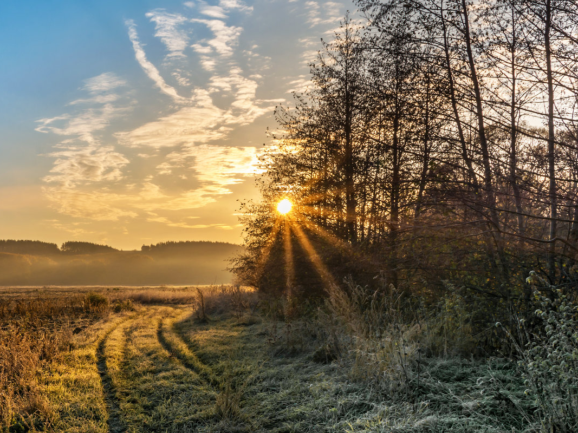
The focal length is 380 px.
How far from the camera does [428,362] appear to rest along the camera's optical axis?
559 cm

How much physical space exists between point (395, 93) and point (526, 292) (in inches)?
142

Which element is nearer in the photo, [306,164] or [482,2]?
[482,2]

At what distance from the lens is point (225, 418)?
5136mm

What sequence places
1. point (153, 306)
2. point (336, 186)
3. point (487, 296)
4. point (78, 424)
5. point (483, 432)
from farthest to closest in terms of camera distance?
point (153, 306)
point (336, 186)
point (487, 296)
point (78, 424)
point (483, 432)

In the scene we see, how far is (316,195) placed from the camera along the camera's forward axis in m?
14.6

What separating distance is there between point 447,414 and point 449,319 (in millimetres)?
2455

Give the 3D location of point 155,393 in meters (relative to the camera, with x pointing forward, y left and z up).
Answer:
(6.46, 2.30, -3.05)

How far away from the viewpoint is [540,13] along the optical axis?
15.4 feet

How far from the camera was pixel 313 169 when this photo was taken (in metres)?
15.6

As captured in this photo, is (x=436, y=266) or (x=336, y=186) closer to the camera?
(x=436, y=266)

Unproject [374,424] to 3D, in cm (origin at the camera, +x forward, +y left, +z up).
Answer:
(419, -95, -231)

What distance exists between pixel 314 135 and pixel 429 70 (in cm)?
952

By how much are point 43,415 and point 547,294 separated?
740 centimetres

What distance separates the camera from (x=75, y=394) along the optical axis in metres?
6.29

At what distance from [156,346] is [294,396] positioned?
6018 millimetres

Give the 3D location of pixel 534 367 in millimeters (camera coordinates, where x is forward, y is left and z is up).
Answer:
(3351, -2178, -1336)

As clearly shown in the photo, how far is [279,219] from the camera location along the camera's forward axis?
15.7 meters

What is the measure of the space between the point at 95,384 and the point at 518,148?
8323 mm

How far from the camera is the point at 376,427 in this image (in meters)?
4.08

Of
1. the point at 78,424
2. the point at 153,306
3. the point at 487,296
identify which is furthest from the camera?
the point at 153,306

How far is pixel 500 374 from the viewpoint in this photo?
4792mm

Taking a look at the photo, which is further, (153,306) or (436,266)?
(153,306)
